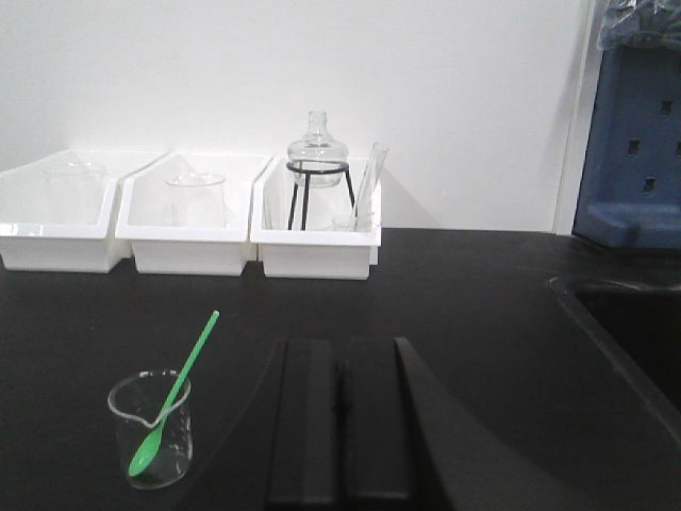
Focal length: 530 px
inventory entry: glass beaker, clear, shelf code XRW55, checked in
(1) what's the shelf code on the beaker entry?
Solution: it's XRW55
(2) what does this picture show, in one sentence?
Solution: a lab-like black bench with clear glassware in white trays at the back and a beaker holding a green spoon in front.
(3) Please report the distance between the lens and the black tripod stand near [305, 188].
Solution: 64 centimeters.
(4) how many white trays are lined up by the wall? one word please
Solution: three
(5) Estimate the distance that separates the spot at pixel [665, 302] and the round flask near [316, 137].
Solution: 45 centimeters.
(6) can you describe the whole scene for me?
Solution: a black bench top stands against a plain white wall, with white trays along the back holding clear glassware, one piece of it on a black stand. nearer the camera, a clear beaker has a green spoon leaning in it. on the right there's a blue plastic object and a dark recessed area that looks like a sink.
